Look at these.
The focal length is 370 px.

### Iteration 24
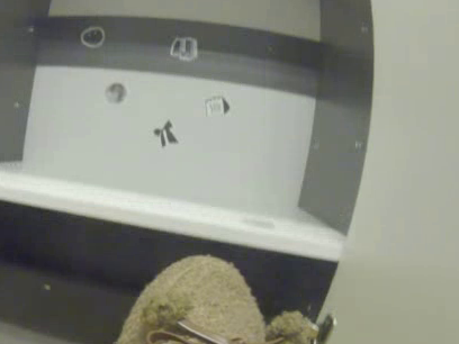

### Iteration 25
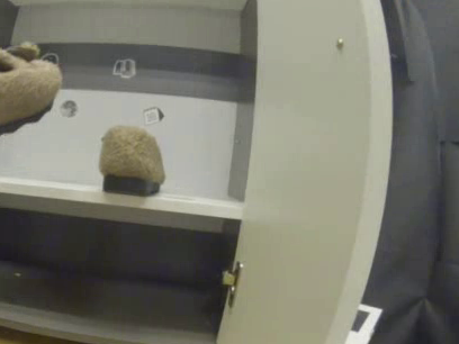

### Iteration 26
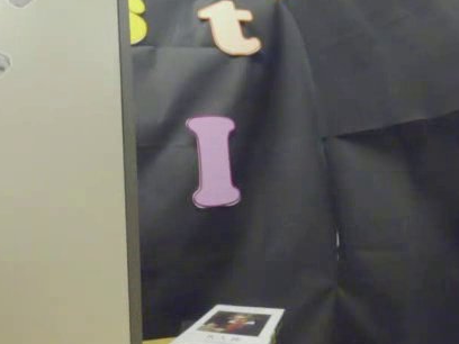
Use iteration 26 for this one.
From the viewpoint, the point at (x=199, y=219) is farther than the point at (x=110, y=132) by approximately twenty-three inches.
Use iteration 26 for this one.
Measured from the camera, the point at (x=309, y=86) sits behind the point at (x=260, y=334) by twenty-five inches.
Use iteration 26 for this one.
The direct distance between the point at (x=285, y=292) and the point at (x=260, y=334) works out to twenty-one inches.
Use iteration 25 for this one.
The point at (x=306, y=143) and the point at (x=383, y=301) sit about forty inches from each other.
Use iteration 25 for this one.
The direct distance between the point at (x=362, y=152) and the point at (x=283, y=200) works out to five inches.
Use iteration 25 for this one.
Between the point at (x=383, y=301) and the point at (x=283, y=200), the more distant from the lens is the point at (x=383, y=301).
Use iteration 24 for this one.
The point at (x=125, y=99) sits twenty-three inches from the camera.
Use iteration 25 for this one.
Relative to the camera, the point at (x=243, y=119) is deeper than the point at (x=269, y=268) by thirteen inches.
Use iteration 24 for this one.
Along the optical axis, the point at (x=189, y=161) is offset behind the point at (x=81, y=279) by four inches.
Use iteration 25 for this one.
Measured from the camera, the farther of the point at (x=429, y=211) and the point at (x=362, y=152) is the point at (x=429, y=211).
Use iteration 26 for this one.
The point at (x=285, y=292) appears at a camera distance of forty-four inches.
